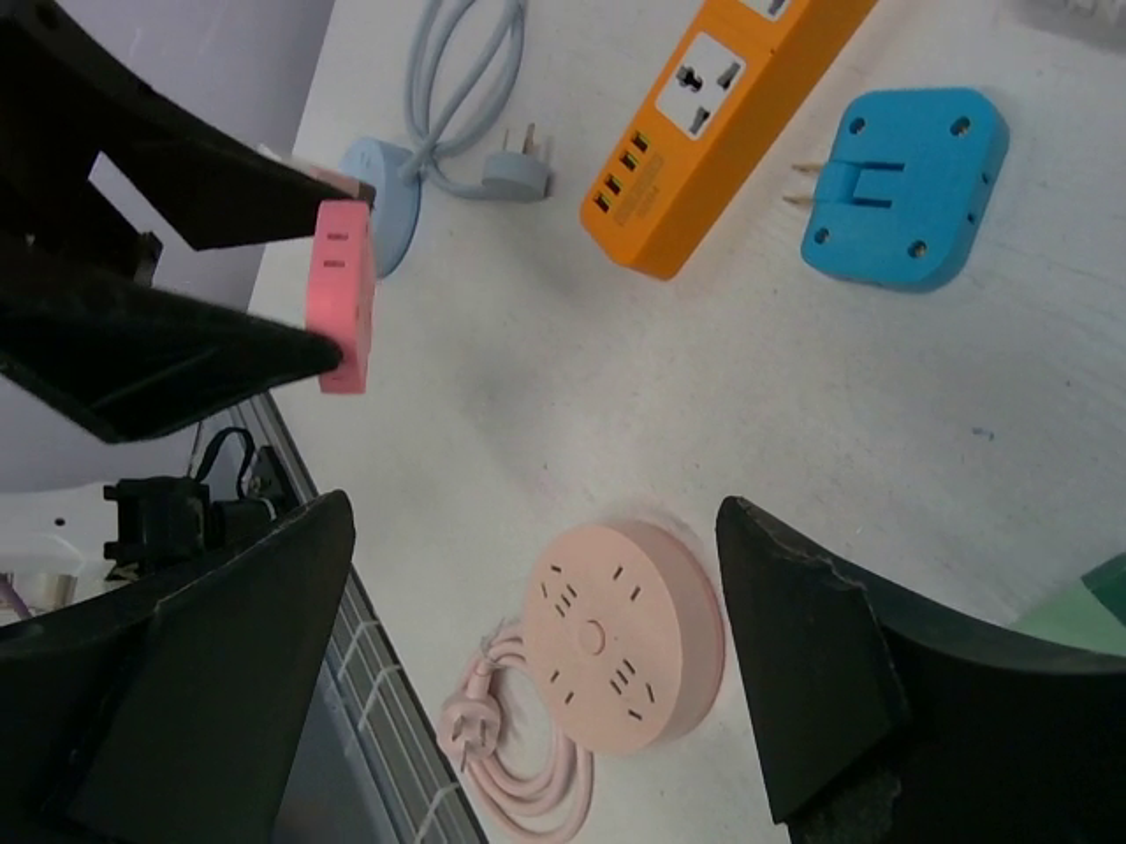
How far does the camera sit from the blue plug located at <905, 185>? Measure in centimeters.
roughly 23.2 centimeters
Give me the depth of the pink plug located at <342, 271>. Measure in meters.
roughly 0.240 meters
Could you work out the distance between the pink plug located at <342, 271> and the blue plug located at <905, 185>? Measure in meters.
roughly 0.196 meters
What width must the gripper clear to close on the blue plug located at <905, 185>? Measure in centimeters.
roughly 5.6 centimeters
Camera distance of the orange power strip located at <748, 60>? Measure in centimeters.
roughly 26.3 centimeters
